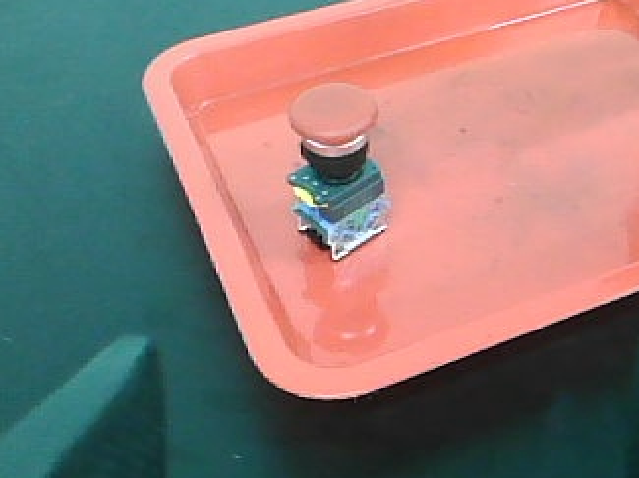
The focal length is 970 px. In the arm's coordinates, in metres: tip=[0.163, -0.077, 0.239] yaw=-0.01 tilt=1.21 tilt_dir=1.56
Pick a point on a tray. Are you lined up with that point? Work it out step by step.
Tray: at (571, 168)
Spot straight below the gripper: below the image
Error right in the image: about 0.091 m
Error up in the image: about 0.296 m
Image right, in the arm's axes = (cos(yaw), sin(yaw)) = (cos(-0.01), sin(-0.01)) = (1.000, -0.010)
Image up, in the arm's axes = (-sin(yaw), cos(yaw)) = (0.010, 1.000)
Move = error right * image right + error up * image up = 0.091 * (1.000, -0.010) + 0.296 * (0.010, 1.000) = (0.094, 0.295) m
New position = tip + move = (0.163, -0.077) + (0.094, 0.295) = (0.257, 0.218) m
Distance to move = sqrt(0.094^2 + 0.295^2) = 0.310 m
Lined up (within 0.02 m)? 0.310 >= 0.02, so no
